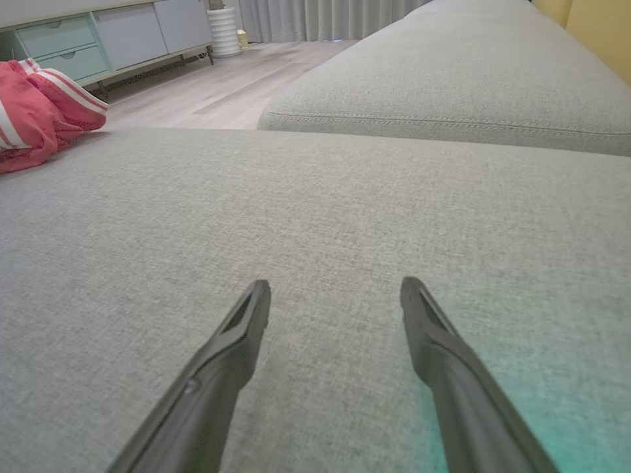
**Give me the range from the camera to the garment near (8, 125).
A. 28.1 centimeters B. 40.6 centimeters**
A

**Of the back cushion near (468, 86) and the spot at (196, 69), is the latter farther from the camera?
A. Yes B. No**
A

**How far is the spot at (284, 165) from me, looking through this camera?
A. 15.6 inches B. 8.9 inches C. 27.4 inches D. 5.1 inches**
B

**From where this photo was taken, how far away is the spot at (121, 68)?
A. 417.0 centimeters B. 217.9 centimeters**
B

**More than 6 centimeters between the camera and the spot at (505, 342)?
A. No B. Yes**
B

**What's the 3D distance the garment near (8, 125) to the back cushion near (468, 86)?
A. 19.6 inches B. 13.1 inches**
A

